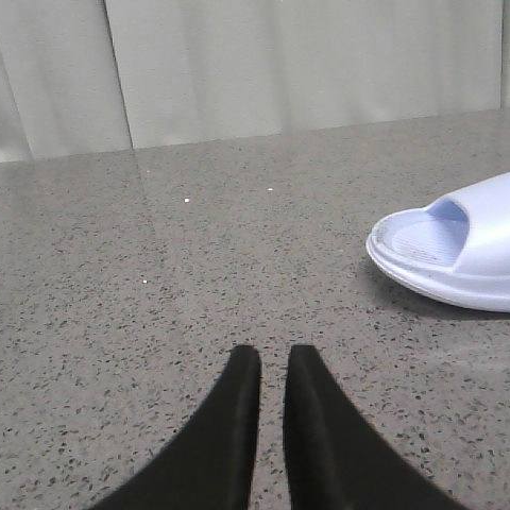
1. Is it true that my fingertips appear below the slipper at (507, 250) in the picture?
Yes.
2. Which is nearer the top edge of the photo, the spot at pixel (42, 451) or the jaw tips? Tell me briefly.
The jaw tips are closer to the top edge than the spot at pixel (42, 451).
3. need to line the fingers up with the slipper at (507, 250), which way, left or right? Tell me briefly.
Right for the slipper at (507, 250).
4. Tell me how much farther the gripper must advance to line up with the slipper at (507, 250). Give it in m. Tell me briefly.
Looks like 0.13 m.
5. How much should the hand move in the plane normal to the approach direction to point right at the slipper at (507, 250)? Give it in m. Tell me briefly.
Go 0.11 m right and 0.02 m down.
